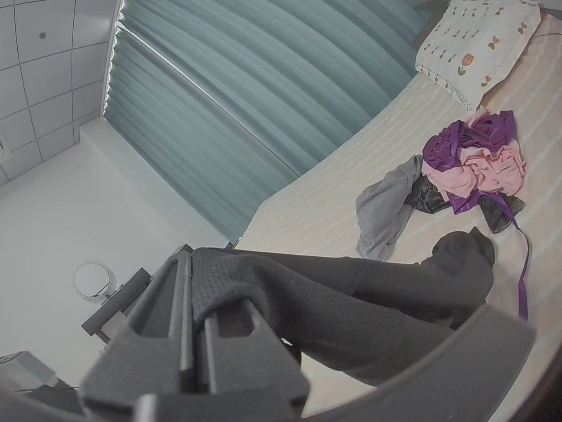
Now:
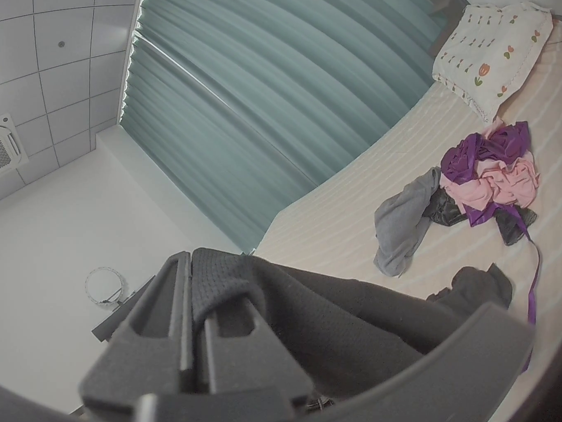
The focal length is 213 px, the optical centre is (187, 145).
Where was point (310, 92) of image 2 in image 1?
[293, 83]
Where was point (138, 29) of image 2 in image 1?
[121, 19]
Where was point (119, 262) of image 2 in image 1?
[105, 256]
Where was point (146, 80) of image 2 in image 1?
[130, 71]
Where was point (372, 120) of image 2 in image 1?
[356, 111]
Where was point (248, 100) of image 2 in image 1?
[232, 91]
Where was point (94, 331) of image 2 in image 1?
[84, 326]
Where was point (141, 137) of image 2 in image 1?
[125, 129]
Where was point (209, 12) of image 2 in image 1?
[193, 3]
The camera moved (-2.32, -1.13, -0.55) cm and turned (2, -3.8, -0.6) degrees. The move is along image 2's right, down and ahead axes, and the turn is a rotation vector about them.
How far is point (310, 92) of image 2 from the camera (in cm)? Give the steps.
Same point in image 1: (293, 83)
Lens distortion: too large to triangulate
Depth ≈ 146.0 cm
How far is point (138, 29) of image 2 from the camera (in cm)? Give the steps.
Same point in image 1: (121, 19)
Lens distortion: too large to triangulate
Depth ≈ 233.1 cm
